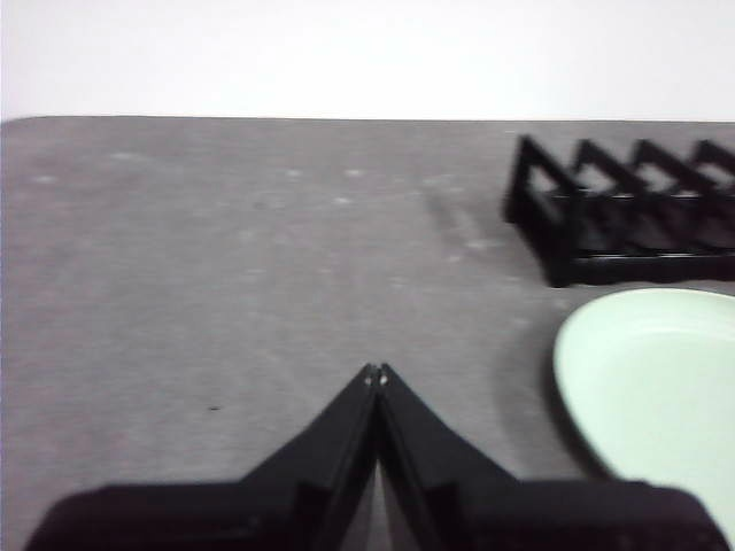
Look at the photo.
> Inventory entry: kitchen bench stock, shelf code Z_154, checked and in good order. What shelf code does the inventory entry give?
Z_154
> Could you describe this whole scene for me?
A dark gripper reaches in from the bottom over a mottled grey surface with a plain white background behind it. On the right there is a pale green plate, with a black slotted rack standing behind it.
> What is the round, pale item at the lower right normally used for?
It is normally used for serving or holding food.
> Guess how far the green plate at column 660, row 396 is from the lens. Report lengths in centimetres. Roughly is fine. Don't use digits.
Twenty-nine centimetres
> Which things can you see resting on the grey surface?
A pale green plate and a black rack
